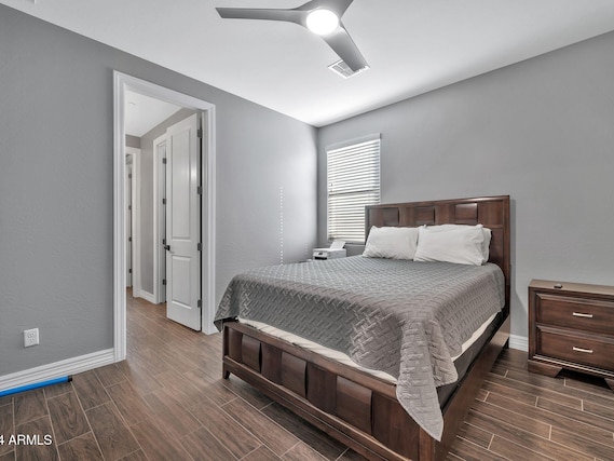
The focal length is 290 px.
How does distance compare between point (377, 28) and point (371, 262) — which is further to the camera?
point (371, 262)

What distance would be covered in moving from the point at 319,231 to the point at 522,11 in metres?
3.41

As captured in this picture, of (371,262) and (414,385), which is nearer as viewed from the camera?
(414,385)

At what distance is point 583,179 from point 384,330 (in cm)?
246

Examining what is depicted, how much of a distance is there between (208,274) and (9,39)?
242 centimetres

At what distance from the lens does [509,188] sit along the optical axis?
279cm

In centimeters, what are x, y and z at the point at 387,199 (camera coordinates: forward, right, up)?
(380, 109, 42)

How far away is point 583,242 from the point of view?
7.83 ft

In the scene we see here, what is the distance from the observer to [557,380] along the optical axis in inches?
84.5

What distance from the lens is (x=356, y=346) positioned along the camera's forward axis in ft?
4.68

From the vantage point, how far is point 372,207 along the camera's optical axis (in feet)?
12.7

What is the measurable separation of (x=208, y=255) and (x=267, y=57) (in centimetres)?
212

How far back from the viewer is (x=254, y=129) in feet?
12.3

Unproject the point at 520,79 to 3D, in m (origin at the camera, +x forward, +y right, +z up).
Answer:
(2.72, 2.09, 1.48)

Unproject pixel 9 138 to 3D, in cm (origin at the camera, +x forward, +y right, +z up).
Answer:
(216, -212, 66)

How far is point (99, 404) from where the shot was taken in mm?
1979

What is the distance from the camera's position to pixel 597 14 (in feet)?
6.82

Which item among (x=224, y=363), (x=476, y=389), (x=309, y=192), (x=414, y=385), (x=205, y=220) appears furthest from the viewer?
(x=309, y=192)

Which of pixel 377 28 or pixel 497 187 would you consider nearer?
pixel 377 28

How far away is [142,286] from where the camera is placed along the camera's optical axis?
499 cm

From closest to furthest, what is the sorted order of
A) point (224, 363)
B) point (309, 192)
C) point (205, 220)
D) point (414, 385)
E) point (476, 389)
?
point (414, 385) → point (476, 389) → point (224, 363) → point (205, 220) → point (309, 192)

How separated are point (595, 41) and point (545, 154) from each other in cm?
96

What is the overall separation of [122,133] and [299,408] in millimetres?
2682
